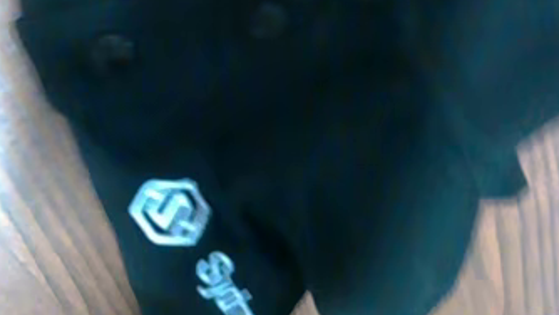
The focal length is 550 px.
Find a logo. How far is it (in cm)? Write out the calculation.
Location: (168, 210)
Opposite edges: (129, 212), (210, 212)
Apparent span = 210 - 129 = 81 px
Physical span: about 2.6 cm
Depth = focal length * physical span / apparent span = 550 * 2.6 / 81 = 17.7 cm
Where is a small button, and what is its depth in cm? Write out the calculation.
Location: (112, 47)
Opposite edges: (91, 54), (134, 54)
Apparent span = 134 - 91 = 43 px
Physical span: about 1.3 cm
Depth = focal length * physical span / apparent span = 550 * 1.3 / 43 = 16.6 cm
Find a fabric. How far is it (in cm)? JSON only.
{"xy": [302, 89], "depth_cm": 17.9}
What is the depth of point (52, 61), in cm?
17.3
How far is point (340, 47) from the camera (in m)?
0.179
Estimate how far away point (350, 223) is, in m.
0.190
